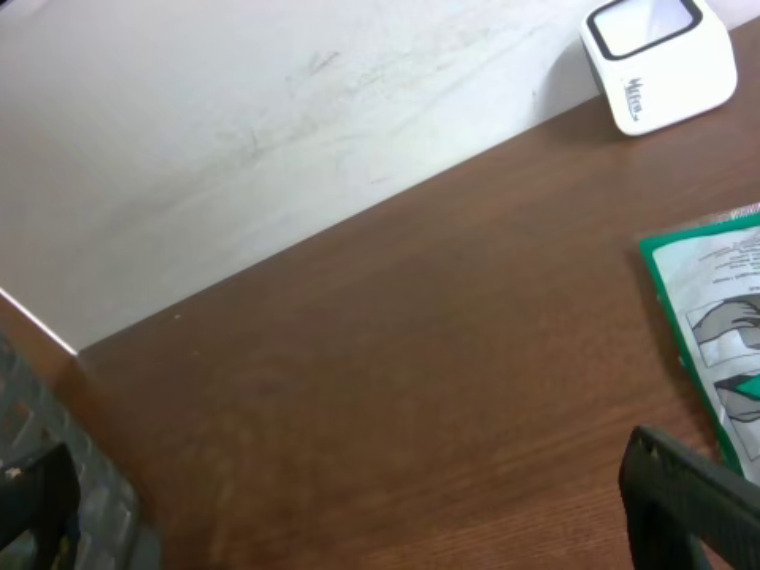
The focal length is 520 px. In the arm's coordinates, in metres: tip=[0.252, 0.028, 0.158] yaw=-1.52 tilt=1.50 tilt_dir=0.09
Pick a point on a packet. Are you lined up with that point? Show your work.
Packet: at (744, 269)
Spot straight below the gripper: below the image
Gap right in the image: about 0.163 m
Gap up in the image: about 0.167 m
Image right, in the arm's axes = (cos(yaw), sin(yaw)) = (cos(-1.52), sin(-1.52)) = (0.051, -0.999)
Image up, in the arm's axes = (-sin(yaw), cos(yaw)) = (0.999, 0.051)
Move = gap right * image right + gap up * image up = 0.163 * (0.051, -0.999) + 0.167 * (0.999, 0.051) = (0.175, -0.154) m
Goal = tip + move = (0.252, 0.028) + (0.175, -0.154) = (0.427, -0.126) m
Distance to move = sqrt(0.175^2 + (-0.154)^2) = 0.233 m
Lined up (within 0.02 m)? 0.233 >= 0.02, so no
